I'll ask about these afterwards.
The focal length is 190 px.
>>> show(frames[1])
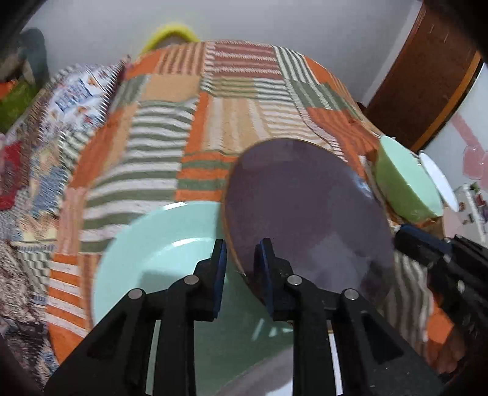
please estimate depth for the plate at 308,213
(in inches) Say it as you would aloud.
Six inches.
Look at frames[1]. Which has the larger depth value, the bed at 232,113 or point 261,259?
The bed at 232,113.
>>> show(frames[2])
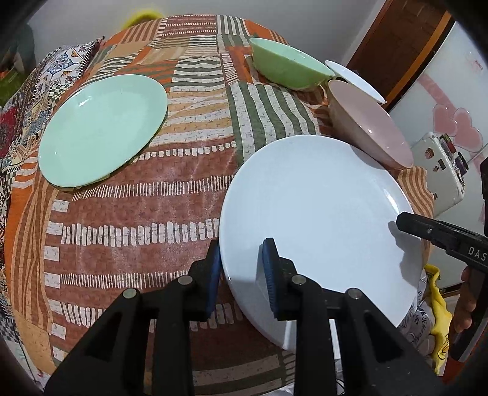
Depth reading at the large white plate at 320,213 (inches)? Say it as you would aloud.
Six inches.
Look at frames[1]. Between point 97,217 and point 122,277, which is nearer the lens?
Point 122,277.
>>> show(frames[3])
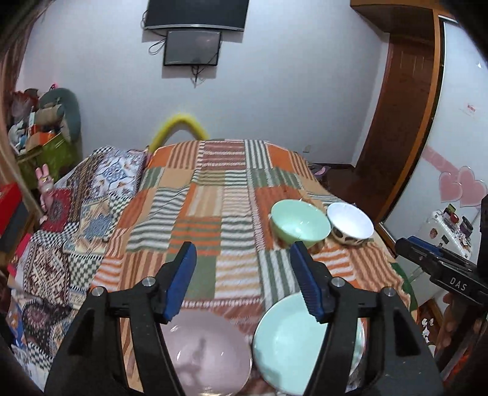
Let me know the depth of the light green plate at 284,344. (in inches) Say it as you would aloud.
Nine inches.
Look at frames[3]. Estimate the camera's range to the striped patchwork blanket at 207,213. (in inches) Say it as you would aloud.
Nineteen inches.
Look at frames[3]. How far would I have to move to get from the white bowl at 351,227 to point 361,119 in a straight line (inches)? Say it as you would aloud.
Eighty inches.
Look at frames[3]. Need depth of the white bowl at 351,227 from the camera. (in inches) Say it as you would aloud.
Eighteen inches.
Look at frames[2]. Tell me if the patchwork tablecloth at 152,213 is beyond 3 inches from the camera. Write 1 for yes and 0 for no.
1
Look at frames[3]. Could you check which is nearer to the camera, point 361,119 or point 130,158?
Point 130,158.
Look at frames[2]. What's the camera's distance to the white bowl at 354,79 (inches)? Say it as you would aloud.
Twelve inches.
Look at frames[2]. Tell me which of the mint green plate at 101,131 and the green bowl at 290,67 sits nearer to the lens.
The mint green plate.
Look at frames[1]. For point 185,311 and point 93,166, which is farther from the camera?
Point 93,166.
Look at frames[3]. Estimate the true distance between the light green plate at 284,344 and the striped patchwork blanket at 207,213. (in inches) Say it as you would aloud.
Fourteen inches.
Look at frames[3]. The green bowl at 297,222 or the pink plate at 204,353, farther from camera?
The green bowl.
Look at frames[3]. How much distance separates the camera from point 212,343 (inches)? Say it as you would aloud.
Nine inches.
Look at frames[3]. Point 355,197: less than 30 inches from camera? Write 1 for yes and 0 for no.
0
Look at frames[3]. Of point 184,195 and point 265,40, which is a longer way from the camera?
Point 265,40.
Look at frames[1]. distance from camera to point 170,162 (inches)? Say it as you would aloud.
Seven inches.
